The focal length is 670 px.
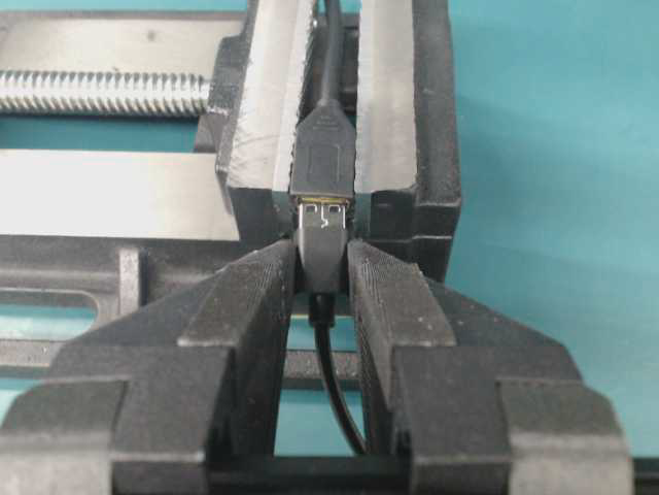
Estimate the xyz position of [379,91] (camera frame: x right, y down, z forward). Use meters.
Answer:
(0.014, -0.041, 0.167)

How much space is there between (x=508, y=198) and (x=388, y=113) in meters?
0.090

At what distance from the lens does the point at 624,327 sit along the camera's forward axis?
0.211m

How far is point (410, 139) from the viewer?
0.161 meters

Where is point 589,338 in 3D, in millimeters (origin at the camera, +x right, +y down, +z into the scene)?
(83, 26, 209)

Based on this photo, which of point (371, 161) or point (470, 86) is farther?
point (470, 86)

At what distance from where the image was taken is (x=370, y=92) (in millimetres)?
173

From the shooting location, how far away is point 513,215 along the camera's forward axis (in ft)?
0.774

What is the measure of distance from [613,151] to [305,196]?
145 millimetres

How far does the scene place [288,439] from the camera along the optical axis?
19.9cm

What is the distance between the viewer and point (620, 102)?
26.5cm

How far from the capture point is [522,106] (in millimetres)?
264

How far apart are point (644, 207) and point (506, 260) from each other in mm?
57

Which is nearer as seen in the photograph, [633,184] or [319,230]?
[319,230]

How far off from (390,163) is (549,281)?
8.4 centimetres

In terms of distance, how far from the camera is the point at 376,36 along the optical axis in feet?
0.587

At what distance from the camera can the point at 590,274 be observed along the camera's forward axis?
0.222 metres

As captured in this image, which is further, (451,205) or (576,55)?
(576,55)

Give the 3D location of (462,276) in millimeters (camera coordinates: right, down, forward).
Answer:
(46, 7, 222)

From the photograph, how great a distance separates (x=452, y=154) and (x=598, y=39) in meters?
0.161
